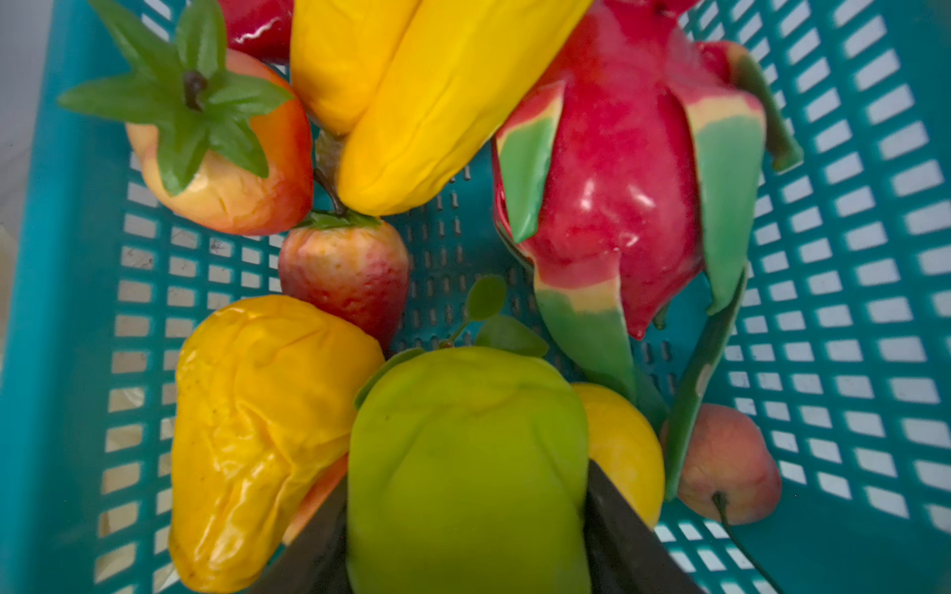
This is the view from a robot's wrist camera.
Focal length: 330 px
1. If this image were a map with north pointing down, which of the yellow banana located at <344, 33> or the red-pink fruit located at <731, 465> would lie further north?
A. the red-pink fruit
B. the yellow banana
A. the red-pink fruit
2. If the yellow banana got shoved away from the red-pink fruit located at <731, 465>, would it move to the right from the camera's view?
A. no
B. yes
A. no
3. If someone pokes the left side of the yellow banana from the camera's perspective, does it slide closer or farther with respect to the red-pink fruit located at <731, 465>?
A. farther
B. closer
B. closer
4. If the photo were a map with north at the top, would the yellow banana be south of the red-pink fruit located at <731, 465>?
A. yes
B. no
B. no
